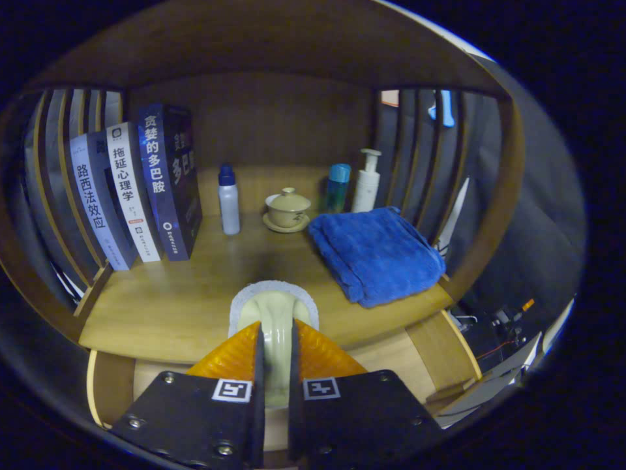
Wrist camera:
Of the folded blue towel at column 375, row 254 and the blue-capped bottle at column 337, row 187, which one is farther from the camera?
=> blue-capped bottle
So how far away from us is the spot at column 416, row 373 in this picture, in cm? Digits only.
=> 26.7
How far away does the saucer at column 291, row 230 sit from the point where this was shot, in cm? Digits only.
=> 37.7
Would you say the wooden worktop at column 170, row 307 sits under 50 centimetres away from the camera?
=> yep
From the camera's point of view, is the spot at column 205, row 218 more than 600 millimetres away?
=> nope
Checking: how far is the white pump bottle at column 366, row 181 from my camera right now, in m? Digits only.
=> 0.410
